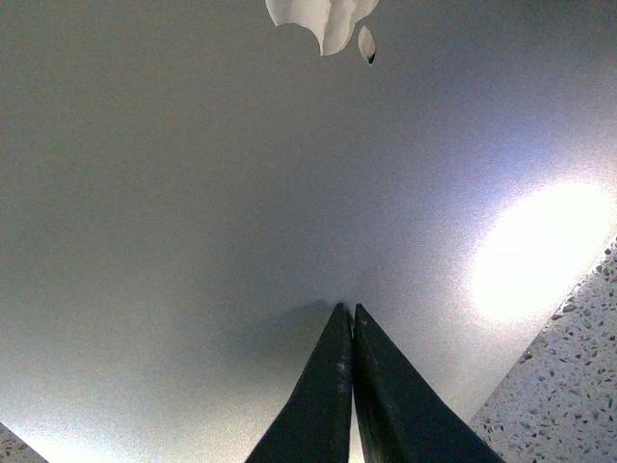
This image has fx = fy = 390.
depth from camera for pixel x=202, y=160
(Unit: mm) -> 97 millimetres.
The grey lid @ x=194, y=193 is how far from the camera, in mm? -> 98 millimetres.
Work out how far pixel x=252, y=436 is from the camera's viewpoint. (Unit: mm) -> 109 millimetres.
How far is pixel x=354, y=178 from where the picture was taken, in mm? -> 96 millimetres.
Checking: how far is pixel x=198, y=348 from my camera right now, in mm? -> 105 millimetres.
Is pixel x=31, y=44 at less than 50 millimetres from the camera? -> No.
